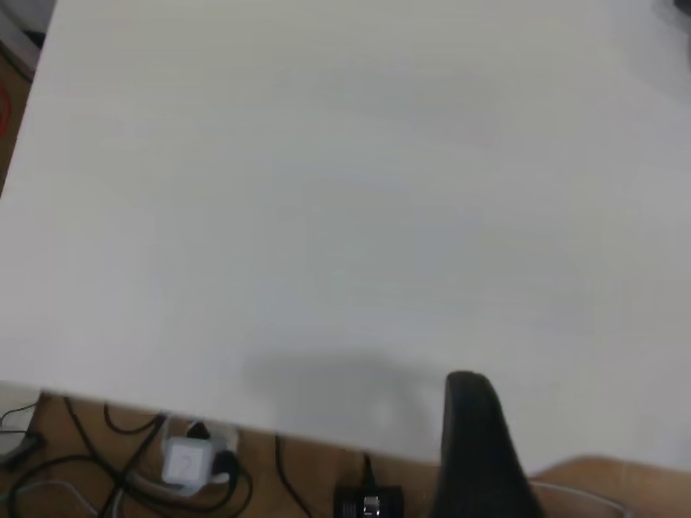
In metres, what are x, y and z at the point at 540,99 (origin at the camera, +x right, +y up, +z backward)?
(0.139, 0.124, -0.495)

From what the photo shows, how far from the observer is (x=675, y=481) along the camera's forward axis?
1.265m

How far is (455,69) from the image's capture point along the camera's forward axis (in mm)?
502

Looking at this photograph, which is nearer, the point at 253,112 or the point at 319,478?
the point at 253,112

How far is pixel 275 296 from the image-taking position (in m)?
0.474

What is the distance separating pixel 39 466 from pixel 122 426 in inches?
6.64

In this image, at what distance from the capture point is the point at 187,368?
0.466m

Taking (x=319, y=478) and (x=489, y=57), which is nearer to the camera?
(x=489, y=57)

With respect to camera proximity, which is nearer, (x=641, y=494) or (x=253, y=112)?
(x=253, y=112)

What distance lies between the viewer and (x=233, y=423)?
0.459 meters

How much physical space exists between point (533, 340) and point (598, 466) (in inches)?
36.94

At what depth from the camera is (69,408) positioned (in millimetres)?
1267

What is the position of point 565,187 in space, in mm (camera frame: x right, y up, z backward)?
(154, 58, -481)

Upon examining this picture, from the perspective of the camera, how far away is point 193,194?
49.0cm

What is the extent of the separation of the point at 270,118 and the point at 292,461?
839 mm

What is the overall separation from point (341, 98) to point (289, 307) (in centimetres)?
16.3

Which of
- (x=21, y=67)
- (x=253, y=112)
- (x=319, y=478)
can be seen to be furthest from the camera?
(x=21, y=67)

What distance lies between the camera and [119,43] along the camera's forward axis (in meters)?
0.516

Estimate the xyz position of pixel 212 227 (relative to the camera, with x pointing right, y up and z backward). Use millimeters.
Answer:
(-103, 29, -485)

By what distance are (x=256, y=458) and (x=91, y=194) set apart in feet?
2.654

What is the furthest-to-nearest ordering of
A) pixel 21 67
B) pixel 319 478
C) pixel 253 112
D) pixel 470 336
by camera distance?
1. pixel 21 67
2. pixel 319 478
3. pixel 253 112
4. pixel 470 336

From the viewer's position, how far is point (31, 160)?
0.501m
